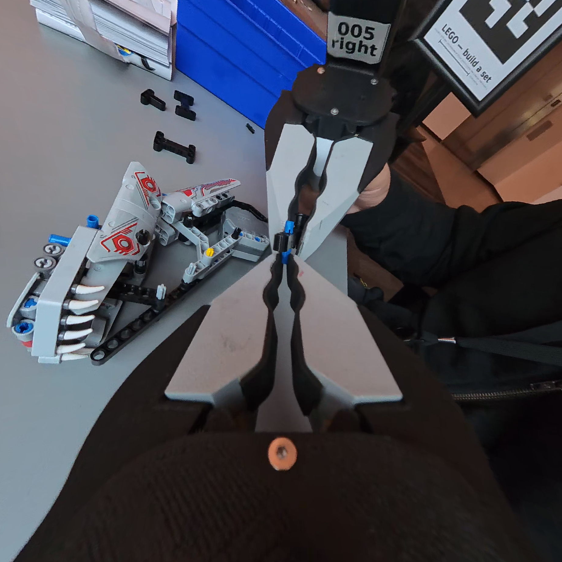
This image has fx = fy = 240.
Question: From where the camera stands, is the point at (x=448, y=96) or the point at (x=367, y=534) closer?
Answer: point at (x=367, y=534)

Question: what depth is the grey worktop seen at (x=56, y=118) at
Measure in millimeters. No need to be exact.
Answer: 217

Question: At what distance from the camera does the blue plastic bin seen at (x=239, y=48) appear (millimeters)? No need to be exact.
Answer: 313

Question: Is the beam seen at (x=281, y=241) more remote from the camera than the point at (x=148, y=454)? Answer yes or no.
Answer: Yes.

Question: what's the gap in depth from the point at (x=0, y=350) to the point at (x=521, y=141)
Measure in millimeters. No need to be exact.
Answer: 4141

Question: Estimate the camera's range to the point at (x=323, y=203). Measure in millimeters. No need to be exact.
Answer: 155

